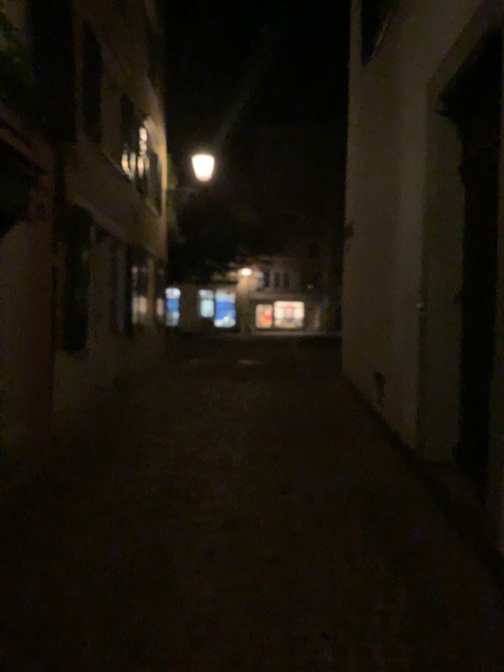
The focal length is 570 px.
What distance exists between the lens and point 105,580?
117 inches

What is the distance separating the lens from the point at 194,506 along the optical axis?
3973 mm

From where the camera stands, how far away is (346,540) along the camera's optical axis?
11.3ft

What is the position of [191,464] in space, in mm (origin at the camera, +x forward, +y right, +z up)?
(4844, -506, -1161)

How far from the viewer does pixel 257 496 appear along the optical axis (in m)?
4.16

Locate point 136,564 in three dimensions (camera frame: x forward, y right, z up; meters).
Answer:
(3.15, -0.64, -1.31)

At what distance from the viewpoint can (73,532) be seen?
3504mm

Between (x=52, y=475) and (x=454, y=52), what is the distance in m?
4.30

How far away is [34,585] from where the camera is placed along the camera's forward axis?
290 cm

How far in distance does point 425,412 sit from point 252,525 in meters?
1.73

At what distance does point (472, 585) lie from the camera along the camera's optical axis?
2930 millimetres

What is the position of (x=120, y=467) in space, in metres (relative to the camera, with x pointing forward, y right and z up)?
(4.73, -1.09, -1.16)

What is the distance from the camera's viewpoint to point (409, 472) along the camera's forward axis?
4656 mm

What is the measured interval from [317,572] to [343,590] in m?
0.21

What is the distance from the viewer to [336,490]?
4.25 m
